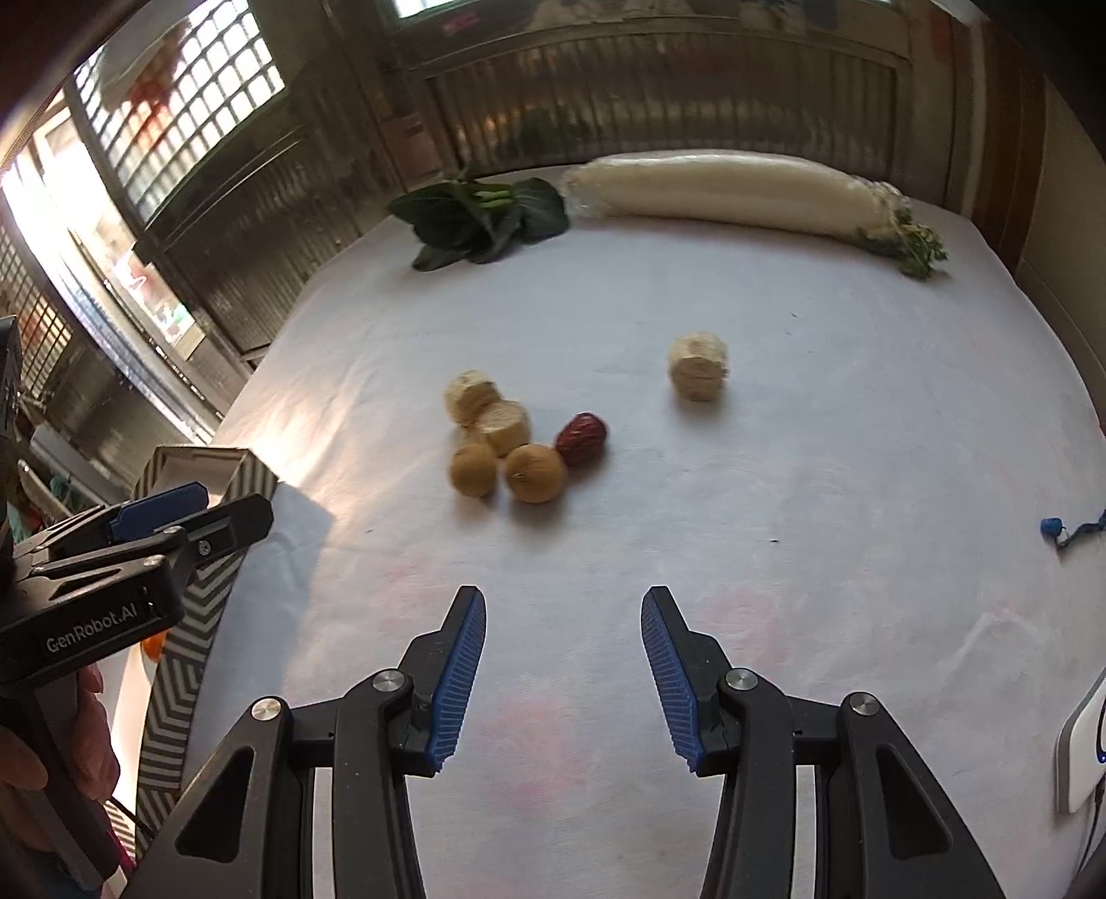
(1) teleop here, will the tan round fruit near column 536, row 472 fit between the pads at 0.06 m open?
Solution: yes
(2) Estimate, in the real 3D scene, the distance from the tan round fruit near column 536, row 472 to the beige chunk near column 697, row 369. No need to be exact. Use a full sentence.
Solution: Going straight from the tan round fruit near column 536, row 472 to the beige chunk near column 697, row 369 covers 0.09 m.
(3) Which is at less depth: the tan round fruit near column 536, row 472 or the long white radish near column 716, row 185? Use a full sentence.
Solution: Comparing the tan round fruit near column 536, row 472 and the long white radish near column 716, row 185, the smaller distance from the camera belongs to the tan round fruit.
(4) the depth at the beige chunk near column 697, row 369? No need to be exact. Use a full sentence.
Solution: Seen from the camera, the beige chunk near column 697, row 369 lies at a depth of 0.19 m.
